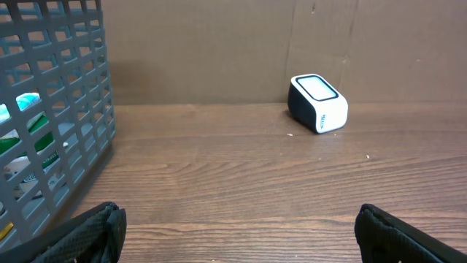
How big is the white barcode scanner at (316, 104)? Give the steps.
Actual size ~ 14.1 cm
Edge pixels: (291, 82), (341, 126)
Size in the image = sqrt((341 - 291)**2 + (126 - 82)**2) = 67 px
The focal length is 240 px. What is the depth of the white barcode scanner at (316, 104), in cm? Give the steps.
Distance from the camera = focal length * actual size / size in the image = 240 * 14.1 / 67 = 50.5 cm
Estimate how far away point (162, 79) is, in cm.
59.6
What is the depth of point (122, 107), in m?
0.59
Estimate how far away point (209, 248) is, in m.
0.27
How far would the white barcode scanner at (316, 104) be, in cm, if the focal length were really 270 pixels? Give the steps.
Distance from the camera = focal length * actual size / size in the image = 270 * 14.1 / 67 = 56.8 cm
